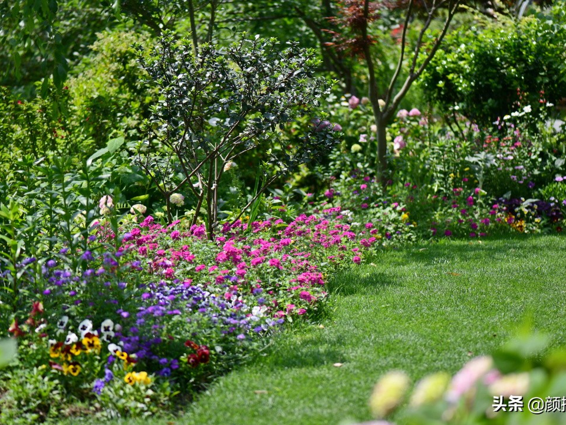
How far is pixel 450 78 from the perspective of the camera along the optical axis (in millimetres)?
15384

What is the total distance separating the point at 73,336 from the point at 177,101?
3558mm

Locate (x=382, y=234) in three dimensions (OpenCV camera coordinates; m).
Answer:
(0.97, 0.22, 12.18)

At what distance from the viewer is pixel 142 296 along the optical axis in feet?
22.2

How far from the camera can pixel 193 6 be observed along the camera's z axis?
13957 mm

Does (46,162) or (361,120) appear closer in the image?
(46,162)

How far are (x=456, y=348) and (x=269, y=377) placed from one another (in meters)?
1.15

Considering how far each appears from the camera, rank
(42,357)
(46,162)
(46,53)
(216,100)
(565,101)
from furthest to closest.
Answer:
(565,101), (46,162), (216,100), (46,53), (42,357)

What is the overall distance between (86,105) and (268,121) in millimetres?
4464

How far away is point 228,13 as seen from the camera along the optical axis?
1866 cm

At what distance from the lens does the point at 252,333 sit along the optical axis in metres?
7.18

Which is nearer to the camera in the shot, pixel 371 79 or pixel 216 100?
pixel 216 100

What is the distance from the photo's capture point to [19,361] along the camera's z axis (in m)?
6.28

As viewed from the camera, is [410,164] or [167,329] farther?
[410,164]

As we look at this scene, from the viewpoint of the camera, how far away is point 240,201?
12580 mm

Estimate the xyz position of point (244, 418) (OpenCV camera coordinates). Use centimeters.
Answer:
(-17, 90, 547)

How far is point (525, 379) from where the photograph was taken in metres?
2.77

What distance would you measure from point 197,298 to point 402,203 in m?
6.01

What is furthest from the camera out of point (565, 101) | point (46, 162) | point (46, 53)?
point (565, 101)

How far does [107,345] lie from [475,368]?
385cm

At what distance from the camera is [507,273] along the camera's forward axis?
962 centimetres

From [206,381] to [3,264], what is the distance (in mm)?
2282

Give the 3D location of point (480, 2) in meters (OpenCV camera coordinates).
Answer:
(3.69, -3.92, 23.30)
